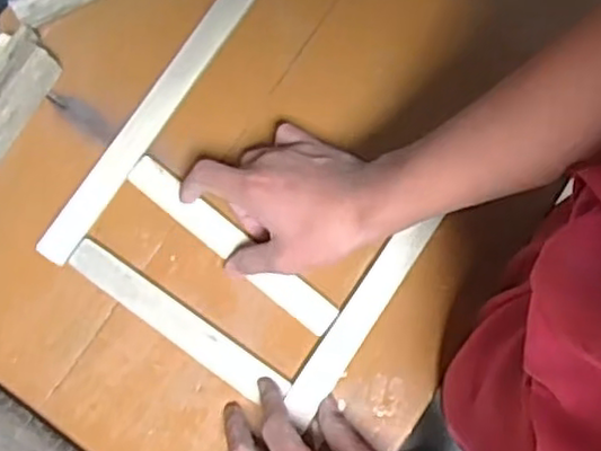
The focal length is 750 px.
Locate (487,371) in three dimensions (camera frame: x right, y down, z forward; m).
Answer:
(0.121, 0.095, 0.492)

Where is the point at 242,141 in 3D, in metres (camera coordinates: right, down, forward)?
(-0.049, -0.071, 0.641)

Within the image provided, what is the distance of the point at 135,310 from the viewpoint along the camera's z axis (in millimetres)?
600

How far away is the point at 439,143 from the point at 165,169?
9.81 inches

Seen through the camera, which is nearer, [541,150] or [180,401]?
[541,150]

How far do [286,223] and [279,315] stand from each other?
0.095 m

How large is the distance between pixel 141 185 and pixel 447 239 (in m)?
0.253

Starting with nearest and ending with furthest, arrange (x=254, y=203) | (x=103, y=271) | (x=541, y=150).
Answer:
(x=541, y=150) < (x=254, y=203) < (x=103, y=271)

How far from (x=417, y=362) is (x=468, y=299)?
6.6cm

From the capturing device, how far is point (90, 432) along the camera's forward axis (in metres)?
0.584

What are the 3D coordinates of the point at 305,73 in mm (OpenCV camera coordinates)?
(4, -130, 650)

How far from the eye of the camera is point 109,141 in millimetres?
637

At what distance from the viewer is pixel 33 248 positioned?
611 mm

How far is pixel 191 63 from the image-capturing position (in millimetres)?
641

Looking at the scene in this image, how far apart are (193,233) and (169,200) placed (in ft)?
0.113

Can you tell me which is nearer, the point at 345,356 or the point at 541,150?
the point at 541,150

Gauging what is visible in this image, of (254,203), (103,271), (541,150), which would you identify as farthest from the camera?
(103,271)

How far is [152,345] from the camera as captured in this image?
60.4 cm

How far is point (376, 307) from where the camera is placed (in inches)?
23.87

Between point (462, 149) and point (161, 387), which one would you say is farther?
point (161, 387)

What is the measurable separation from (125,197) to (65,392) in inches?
6.44

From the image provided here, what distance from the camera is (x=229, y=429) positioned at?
566 millimetres

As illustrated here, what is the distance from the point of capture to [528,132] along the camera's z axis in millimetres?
431
